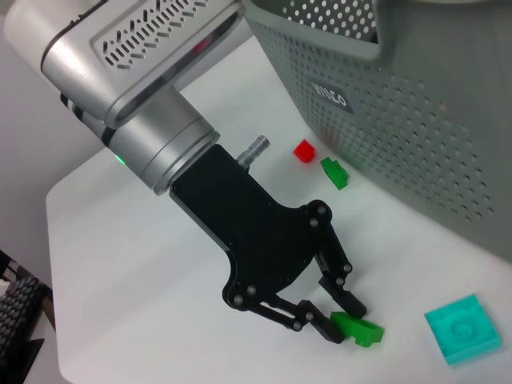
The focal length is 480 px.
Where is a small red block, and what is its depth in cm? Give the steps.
Position in the image: (304, 150)
Endpoints: (298, 145), (312, 159)
Size in the image = sqrt((312 - 298)^2 + (159 - 145)^2) = 20 px
Real size ≈ 2.0 cm
Depth = focal length * real size / size in the image = 480 * 2.0 / 20 = 48.0 cm
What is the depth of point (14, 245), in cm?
82.3
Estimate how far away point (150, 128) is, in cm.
27.1
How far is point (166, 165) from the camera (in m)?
0.274
